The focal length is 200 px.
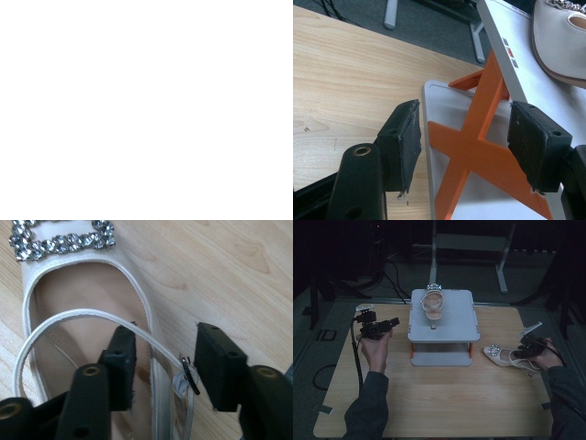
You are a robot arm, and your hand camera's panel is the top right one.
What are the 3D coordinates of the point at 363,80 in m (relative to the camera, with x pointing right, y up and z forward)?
(-0.110, 0.043, 0.293)

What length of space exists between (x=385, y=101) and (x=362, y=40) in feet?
0.394

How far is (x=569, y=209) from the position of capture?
2.58 inches

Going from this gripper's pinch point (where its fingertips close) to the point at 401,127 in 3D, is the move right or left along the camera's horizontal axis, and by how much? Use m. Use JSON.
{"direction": "left", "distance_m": 0.029}

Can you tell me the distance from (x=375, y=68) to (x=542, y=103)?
25.0 cm

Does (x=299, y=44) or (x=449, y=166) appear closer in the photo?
(x=449, y=166)

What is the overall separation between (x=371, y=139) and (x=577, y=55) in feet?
0.771

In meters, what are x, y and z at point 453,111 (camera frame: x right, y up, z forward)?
(0.024, -0.002, 0.330)

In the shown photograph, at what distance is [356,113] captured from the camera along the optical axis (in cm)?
26.2

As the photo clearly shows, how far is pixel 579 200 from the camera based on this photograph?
0.207ft

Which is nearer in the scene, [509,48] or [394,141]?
[394,141]

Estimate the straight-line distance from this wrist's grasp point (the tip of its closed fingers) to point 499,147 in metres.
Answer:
0.062

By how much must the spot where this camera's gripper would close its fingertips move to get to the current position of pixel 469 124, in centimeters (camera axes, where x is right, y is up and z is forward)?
(1.6, -0.7, 8.4)

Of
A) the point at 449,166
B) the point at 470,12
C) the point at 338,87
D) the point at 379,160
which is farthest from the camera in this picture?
the point at 470,12

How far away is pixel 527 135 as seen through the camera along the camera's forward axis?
0.275ft

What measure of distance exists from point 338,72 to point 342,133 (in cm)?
9.2

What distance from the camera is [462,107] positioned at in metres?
0.344

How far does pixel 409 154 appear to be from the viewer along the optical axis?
0.273ft

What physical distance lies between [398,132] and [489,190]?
248mm

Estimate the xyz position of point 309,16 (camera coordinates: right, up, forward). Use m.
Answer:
(-0.199, 0.143, 0.309)

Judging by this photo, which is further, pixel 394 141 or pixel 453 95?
pixel 453 95

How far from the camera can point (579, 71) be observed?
0.158 metres

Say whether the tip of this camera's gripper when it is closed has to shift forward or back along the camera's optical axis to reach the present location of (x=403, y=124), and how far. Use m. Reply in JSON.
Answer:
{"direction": "back", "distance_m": 0.033}

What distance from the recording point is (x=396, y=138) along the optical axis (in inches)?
2.84

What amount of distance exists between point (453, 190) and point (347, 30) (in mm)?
296

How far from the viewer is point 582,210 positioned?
0.061 m

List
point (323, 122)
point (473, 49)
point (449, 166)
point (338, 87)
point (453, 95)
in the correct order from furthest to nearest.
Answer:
point (473, 49) > point (453, 95) > point (338, 87) > point (323, 122) > point (449, 166)
